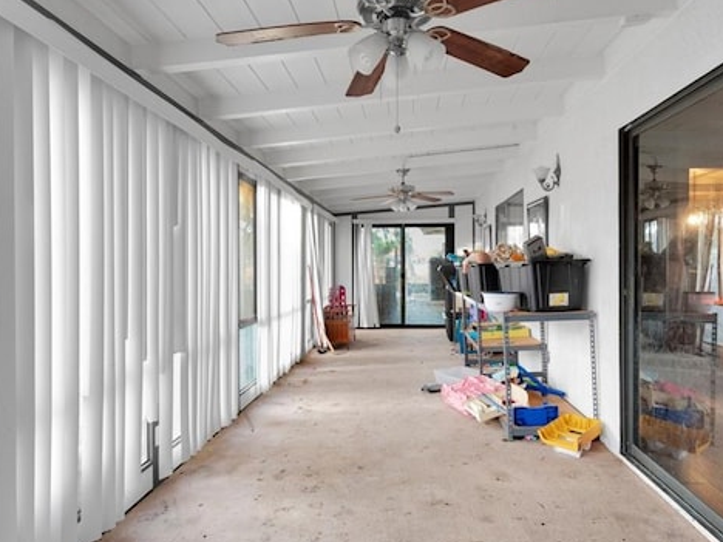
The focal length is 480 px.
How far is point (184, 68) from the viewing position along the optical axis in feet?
8.44

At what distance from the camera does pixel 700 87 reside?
85.3 inches

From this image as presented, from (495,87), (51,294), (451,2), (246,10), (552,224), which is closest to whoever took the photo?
(451,2)

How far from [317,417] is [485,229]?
4738 mm

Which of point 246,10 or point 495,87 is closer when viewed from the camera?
point 246,10

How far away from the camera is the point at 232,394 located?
3.76 meters

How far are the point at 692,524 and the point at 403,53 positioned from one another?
2.45m

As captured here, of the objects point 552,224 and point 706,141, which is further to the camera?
point 552,224

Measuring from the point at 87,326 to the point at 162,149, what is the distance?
43.6 inches

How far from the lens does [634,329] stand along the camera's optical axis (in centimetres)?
280

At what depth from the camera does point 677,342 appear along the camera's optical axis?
7.92 feet

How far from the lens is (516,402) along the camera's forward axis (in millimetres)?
3584

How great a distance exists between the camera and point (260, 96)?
10.8 feet

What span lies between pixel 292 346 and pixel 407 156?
2.63m

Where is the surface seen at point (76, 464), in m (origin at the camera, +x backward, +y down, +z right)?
(-1.99, 0.79, -1.16)

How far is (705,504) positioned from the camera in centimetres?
211

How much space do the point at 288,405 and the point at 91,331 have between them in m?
2.36

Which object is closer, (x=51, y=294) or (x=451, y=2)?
(x=451, y=2)

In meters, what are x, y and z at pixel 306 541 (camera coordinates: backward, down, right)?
(-2.09, 1.20, -0.24)

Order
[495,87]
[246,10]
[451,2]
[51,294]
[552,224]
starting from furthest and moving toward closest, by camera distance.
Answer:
1. [552,224]
2. [495,87]
3. [246,10]
4. [51,294]
5. [451,2]

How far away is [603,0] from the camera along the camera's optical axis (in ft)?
7.28

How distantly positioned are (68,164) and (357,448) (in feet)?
7.58

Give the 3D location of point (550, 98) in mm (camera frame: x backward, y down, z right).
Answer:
(-3768, -1369, 1509)
